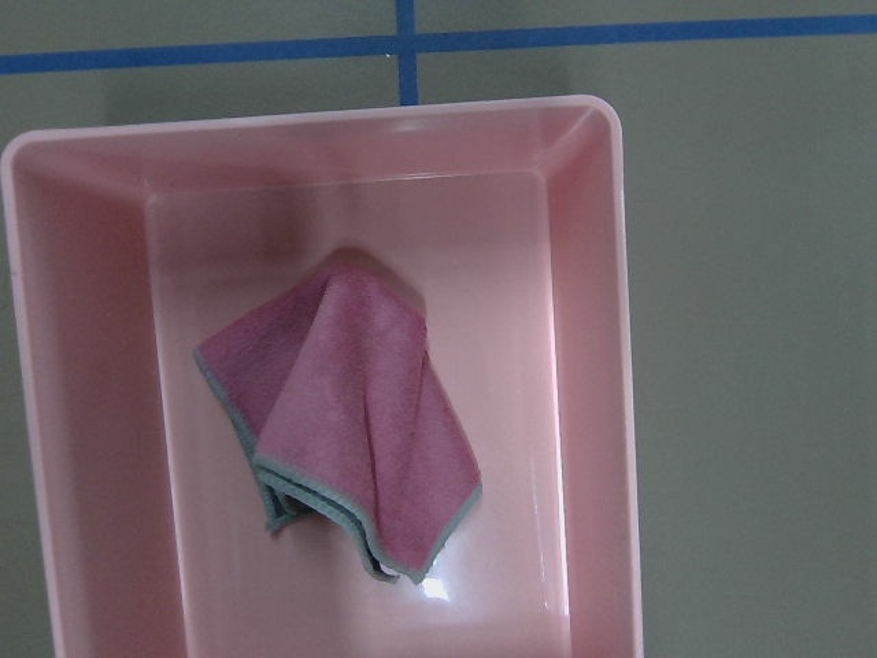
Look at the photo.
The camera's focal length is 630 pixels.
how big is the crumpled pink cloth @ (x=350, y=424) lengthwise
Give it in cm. 17.5
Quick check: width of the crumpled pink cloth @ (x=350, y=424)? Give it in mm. 110
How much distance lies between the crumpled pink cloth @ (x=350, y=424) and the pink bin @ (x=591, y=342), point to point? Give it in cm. 12.2
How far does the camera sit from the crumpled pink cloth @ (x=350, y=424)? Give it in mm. 308
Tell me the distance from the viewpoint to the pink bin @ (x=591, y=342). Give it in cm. 29.8
